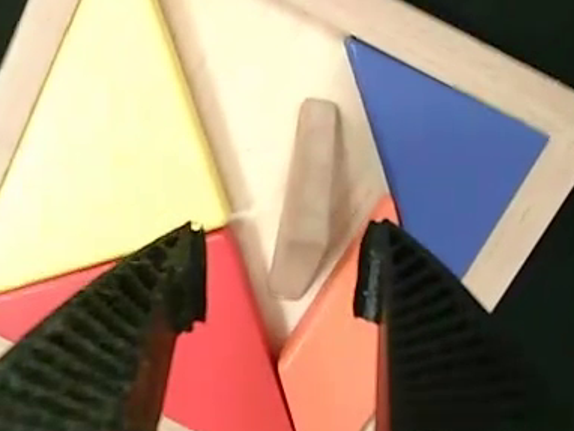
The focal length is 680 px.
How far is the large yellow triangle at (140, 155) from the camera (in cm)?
15.4
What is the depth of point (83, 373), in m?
0.091
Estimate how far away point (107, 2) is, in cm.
15.1
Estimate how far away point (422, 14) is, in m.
0.148
